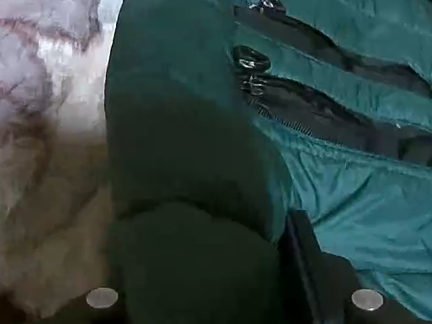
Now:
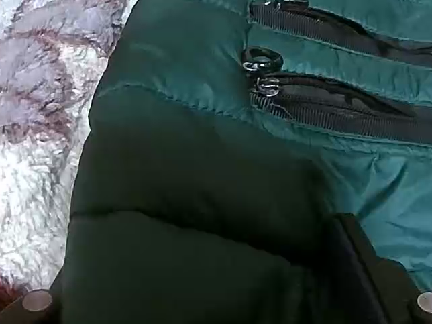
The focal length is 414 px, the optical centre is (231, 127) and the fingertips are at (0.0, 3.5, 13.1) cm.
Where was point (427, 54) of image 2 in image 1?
[386, 72]
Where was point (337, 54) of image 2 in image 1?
[310, 64]
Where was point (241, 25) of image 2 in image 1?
[229, 25]
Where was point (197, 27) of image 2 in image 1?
[191, 21]
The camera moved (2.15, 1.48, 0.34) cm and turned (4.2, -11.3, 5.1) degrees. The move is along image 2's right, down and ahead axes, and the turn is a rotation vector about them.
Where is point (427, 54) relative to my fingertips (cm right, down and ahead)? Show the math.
Match in image 1: (386, 72)
Lens distortion: too large to triangulate
Depth by eye: about 16.4 cm
Right of the camera: about 8.5 cm
Down from the camera: about -3.2 cm
Offset = (right, down, depth) - fingertips = (8.5, -3.2, 16.4) - (0.0, 3.5, 13.1) = (8.5, -6.7, 3.3) cm
Would the fingertips close on that exact spot? no
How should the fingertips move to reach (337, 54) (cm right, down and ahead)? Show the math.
Match in image 1: (310, 64)
Lens distortion: small
Corrected for the turn = (310, 64) rotated by (-4.2, 11.3, -5.1) degrees = (393, 81)
Disparity in x = 393 - 337 = 56 px
Pixels from centre = 393 - 231 = 162 px
Depth = (focal length * move right - pixels from centre * move ahead) / disparity = (414 * 2.15 - 162 * 0.34) / 56 = (890.1 - 55.08) / 56 = 835.02 / 56 = 14.9 cm
Right of the camera = (x - centre x) * depth / focal length = (337 - 231) * 14.9 / 414 = 3.8 cm
Down from the camera = (y - centre y) * depth / focal length = (54 - 127) * 14.9 / 414 = -2.6 cm
Offset = (right, down, depth) - fingertips = (3.8, -2.6, 14.9) - (0.0, 3.5, 13.1) = (3.8, -6.1, 1.8) cm
Would the fingertips close on that exact spot? no
